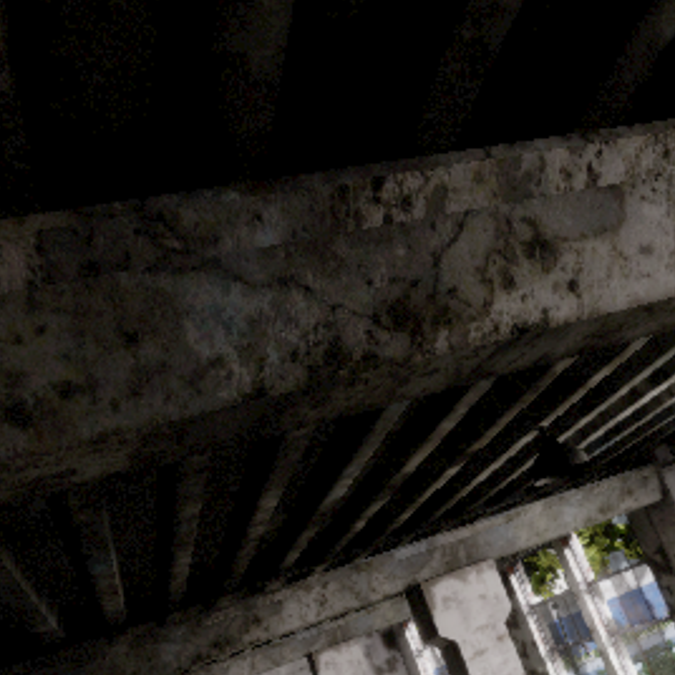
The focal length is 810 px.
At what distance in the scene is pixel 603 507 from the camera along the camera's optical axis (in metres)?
8.49

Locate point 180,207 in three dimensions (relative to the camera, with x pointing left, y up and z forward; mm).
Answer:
(312, 245, 1701)

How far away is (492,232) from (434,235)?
0.51 ft

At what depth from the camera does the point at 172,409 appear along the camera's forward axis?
169cm

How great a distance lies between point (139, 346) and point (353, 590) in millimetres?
6310

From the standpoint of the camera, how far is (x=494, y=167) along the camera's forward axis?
196 centimetres

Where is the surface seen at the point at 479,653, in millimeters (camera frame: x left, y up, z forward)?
(-1379, -3068, 7356)

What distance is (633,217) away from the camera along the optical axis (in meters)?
2.12

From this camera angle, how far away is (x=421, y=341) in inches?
74.4

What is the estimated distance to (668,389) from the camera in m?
6.53

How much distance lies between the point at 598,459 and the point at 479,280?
7.09m

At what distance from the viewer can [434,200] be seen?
192 cm

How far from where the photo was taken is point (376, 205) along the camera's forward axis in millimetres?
1871

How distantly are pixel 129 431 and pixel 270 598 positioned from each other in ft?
19.6

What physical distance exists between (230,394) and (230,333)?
0.13 m

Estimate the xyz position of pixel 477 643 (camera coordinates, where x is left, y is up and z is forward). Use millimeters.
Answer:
(-1360, -2982, 7401)

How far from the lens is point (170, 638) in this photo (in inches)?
272
